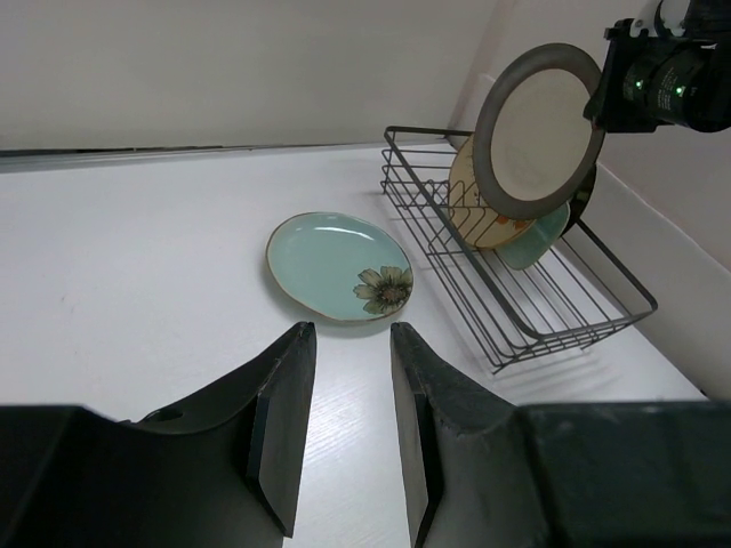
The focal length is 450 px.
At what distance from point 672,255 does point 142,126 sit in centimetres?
83.1

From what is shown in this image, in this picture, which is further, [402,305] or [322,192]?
[322,192]

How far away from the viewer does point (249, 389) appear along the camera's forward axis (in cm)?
8.7

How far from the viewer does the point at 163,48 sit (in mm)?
575

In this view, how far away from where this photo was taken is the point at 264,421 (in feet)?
0.266

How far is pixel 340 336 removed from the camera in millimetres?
528

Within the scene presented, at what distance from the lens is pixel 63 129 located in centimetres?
58.0

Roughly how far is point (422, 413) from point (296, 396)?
0.048 metres

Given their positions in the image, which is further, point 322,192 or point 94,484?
point 322,192

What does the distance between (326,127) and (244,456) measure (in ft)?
2.640

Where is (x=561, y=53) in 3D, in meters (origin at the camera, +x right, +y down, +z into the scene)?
(0.223, -0.263, 0.512)

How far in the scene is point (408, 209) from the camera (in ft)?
2.444

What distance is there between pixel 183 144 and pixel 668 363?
826 mm

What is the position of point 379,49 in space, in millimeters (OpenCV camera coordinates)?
(19, -393, 757)

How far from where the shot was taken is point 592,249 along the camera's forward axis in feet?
2.638

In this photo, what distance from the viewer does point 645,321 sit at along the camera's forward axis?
2.485 ft
